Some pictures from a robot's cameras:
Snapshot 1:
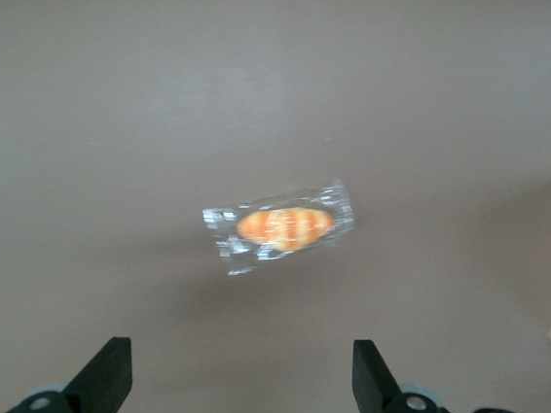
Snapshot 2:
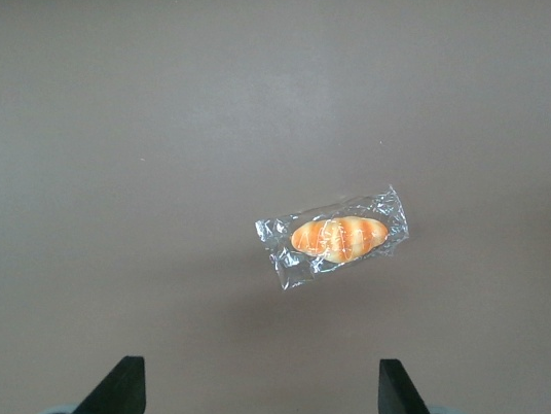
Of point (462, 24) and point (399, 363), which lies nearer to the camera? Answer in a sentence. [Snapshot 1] The nearer one is point (462, 24).
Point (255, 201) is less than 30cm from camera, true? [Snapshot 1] No
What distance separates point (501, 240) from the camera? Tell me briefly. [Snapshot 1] 61.6cm or so.
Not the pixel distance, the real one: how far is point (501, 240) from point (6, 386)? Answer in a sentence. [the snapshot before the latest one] It comes to 80.1cm.
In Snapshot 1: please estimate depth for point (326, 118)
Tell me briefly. About 54.3cm.
